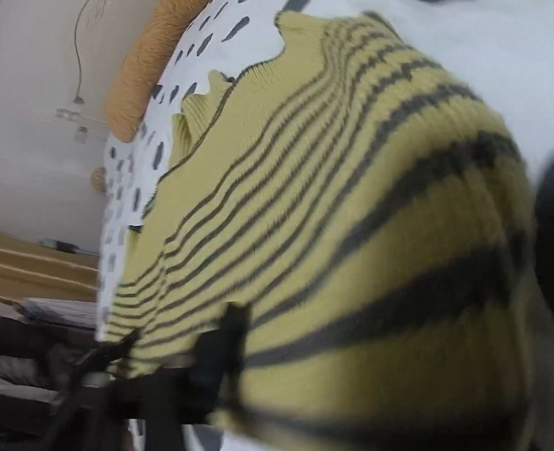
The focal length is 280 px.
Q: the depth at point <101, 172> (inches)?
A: Close to 70 inches.
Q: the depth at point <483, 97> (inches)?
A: Close to 4 inches.
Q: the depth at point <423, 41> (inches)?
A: Close to 5 inches.
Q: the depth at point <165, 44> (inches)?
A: Close to 33 inches.
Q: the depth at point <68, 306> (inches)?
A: Close to 50 inches.
